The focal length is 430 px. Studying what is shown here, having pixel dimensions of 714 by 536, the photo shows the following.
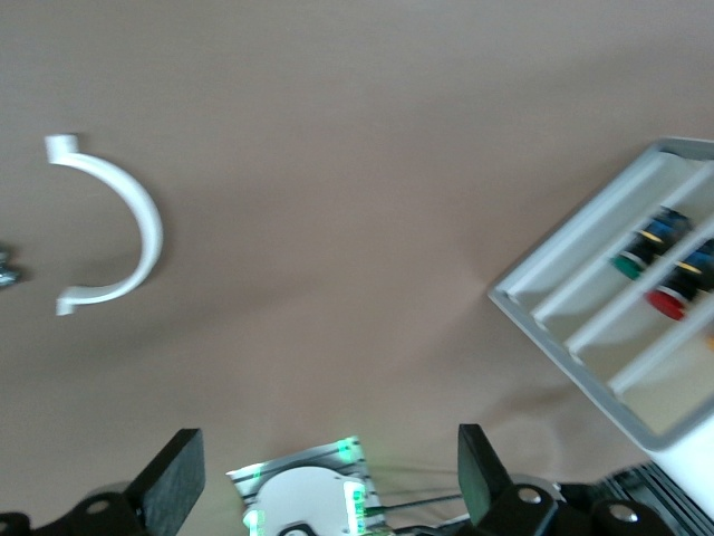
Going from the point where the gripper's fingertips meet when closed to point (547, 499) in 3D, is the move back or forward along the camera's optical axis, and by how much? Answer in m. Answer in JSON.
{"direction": "back", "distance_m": 0.062}

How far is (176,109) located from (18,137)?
0.500 ft

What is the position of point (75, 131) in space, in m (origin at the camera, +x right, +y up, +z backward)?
(-0.280, 0.139, -0.420)

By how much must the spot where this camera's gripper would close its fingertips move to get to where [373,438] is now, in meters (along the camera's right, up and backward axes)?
(0.029, -0.186, -0.484)

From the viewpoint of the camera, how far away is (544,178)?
518 mm

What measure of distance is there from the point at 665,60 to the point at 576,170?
145mm

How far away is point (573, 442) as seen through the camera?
722 millimetres

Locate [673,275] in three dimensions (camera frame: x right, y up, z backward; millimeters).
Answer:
(296, -2, -405)

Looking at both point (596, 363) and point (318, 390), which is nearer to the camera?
point (596, 363)

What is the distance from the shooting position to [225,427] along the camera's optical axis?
598 mm

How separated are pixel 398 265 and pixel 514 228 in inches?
6.02

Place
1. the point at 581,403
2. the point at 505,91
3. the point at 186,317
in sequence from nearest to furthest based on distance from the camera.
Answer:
the point at 505,91 < the point at 186,317 < the point at 581,403

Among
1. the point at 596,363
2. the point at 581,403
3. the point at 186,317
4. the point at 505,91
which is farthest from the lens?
the point at 581,403

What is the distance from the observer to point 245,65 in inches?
16.53

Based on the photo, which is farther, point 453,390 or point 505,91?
point 453,390

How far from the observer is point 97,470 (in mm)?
594

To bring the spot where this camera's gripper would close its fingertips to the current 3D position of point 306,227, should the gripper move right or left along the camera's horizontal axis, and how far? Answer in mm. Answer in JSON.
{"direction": "left", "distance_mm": 52}

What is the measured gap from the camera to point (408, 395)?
0.625 meters

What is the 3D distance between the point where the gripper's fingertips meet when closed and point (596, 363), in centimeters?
34.3

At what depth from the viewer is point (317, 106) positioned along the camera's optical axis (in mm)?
446

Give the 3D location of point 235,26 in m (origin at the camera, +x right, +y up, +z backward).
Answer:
(-0.118, 0.233, -0.405)

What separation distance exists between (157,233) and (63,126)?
13.2 cm

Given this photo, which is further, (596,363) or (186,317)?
(186,317)

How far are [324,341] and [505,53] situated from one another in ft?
1.295

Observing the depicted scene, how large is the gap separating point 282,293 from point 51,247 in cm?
25.3

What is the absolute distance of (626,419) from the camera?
0.352 m

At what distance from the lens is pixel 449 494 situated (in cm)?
72.6
